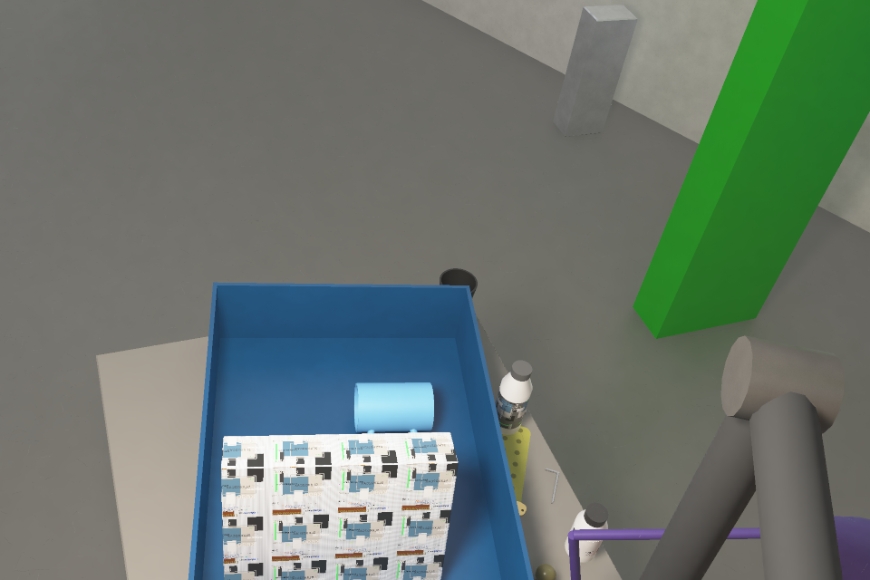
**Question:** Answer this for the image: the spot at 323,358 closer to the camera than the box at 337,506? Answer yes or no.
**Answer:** No

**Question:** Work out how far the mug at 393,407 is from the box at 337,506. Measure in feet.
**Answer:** 0.8 ft

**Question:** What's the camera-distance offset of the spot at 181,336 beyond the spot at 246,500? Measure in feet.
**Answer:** 4.5 ft

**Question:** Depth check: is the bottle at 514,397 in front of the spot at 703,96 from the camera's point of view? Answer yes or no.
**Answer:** Yes

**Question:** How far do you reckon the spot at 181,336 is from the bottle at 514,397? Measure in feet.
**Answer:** 4.5 ft

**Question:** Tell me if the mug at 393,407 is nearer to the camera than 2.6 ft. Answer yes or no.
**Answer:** No

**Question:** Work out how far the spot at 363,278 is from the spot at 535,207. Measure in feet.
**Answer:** 2.4 ft

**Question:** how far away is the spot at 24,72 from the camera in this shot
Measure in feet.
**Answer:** 10.6 ft

